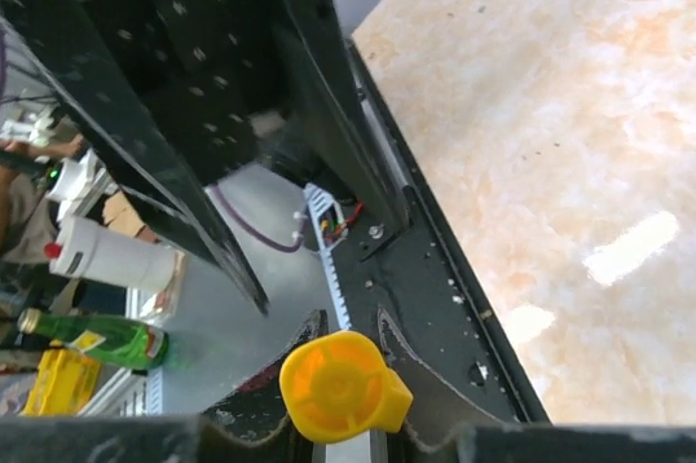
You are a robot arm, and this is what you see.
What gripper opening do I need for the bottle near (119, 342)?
around 5.5 centimeters
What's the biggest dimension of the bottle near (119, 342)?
around 18.9 centimeters
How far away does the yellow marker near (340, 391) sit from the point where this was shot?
around 7.8 centimeters
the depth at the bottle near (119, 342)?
around 69.6 centimeters
